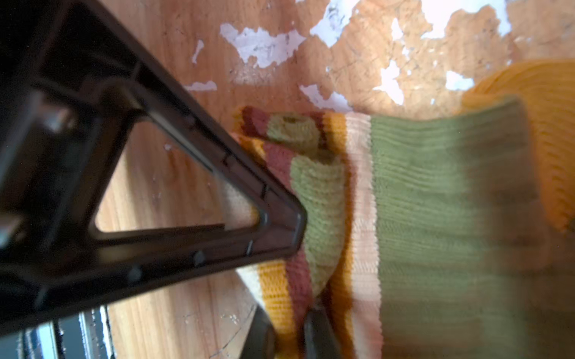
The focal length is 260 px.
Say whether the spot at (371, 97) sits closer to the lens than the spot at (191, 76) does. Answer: yes
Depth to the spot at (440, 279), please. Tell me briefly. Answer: 0.093 m from the camera.
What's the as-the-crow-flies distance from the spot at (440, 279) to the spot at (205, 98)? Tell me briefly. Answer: Roughly 0.116 m.
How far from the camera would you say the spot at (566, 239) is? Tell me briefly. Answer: That's 0.083 m.
